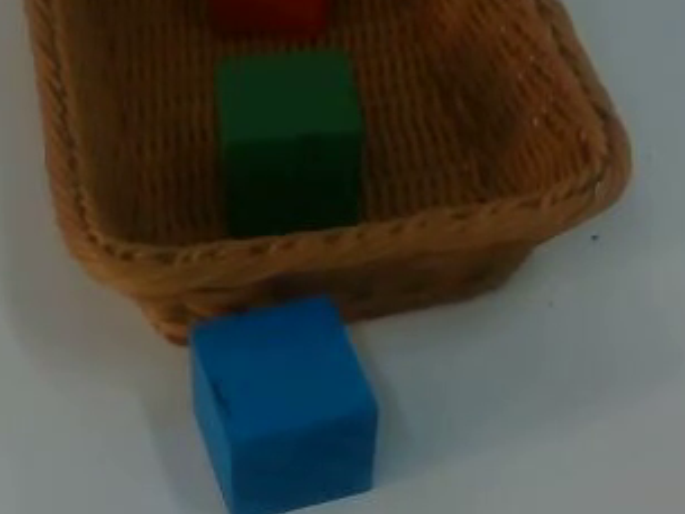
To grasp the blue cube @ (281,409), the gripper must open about 5.9 cm.
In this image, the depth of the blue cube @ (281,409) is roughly 42.7 cm.
